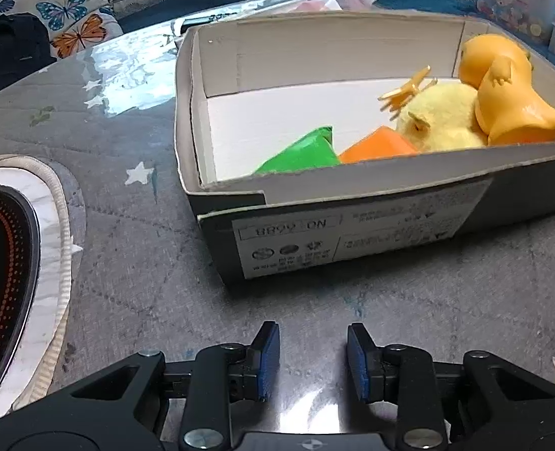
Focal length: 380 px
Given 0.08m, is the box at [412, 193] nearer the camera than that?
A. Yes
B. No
B. No
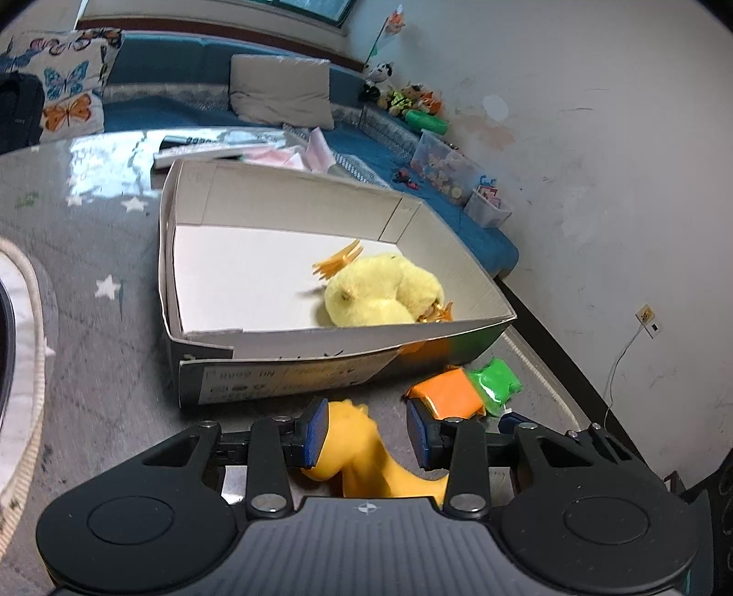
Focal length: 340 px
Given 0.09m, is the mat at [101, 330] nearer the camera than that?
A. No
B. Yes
A. No
